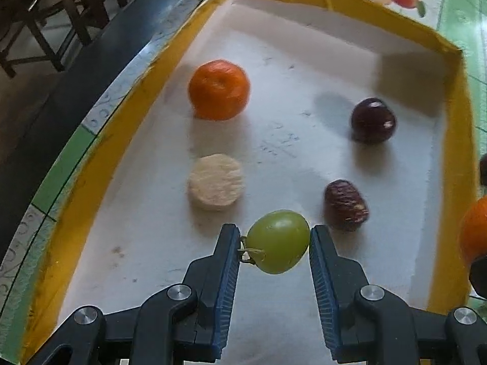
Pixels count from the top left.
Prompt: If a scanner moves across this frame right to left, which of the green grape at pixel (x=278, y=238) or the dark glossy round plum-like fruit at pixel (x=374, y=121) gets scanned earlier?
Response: the dark glossy round plum-like fruit

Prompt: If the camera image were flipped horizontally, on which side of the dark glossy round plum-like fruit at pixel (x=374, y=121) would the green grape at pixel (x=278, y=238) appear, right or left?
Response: right

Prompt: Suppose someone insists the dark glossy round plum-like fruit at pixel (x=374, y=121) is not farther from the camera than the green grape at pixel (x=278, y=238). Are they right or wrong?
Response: wrong

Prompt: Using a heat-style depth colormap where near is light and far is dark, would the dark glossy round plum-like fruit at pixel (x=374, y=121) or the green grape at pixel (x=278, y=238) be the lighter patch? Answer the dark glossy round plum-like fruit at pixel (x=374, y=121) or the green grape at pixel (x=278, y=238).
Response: the green grape

